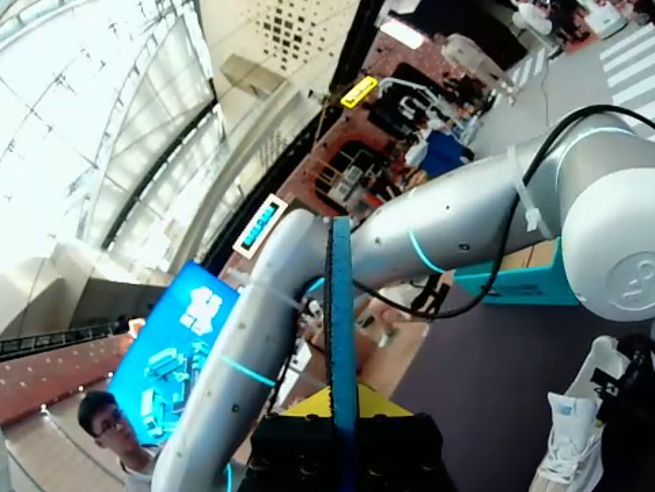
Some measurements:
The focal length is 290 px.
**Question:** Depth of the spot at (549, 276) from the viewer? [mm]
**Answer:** 436 mm from the camera.

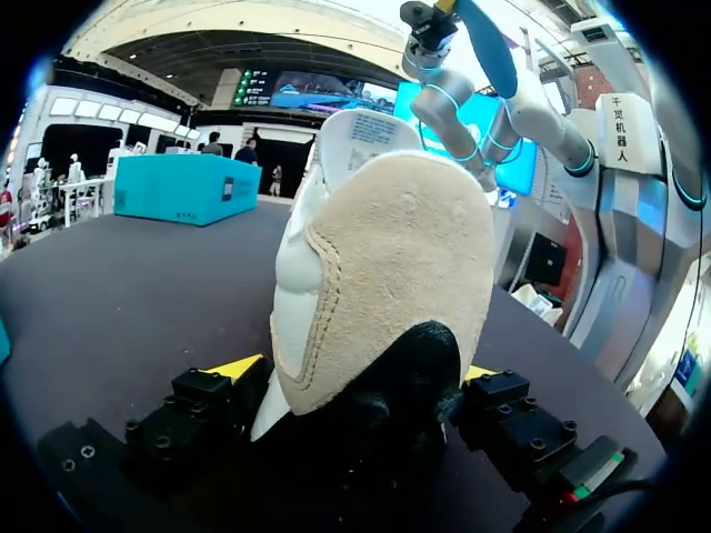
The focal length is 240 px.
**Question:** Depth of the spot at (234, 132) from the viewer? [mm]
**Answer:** 5796 mm from the camera.

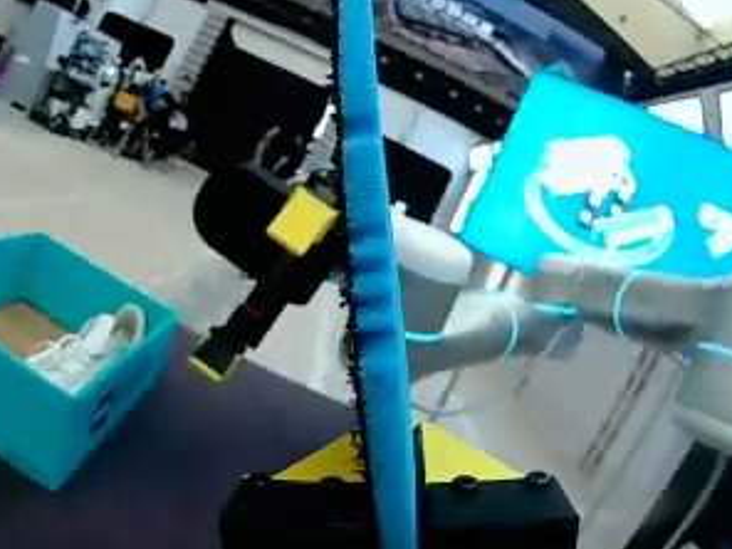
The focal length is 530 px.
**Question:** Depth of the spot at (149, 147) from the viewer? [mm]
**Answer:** 7084 mm from the camera.

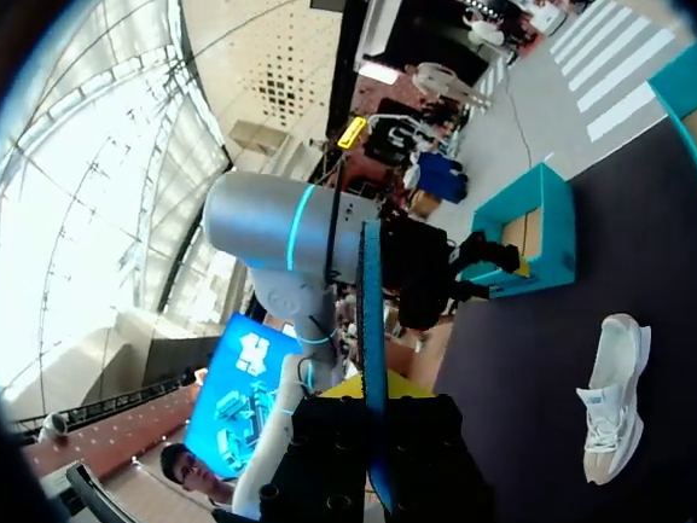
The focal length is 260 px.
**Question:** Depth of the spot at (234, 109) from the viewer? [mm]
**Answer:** 5278 mm from the camera.

